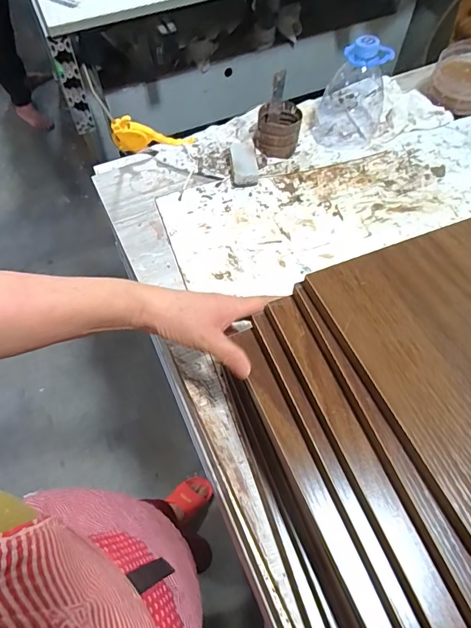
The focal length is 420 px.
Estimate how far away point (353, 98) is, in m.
0.56
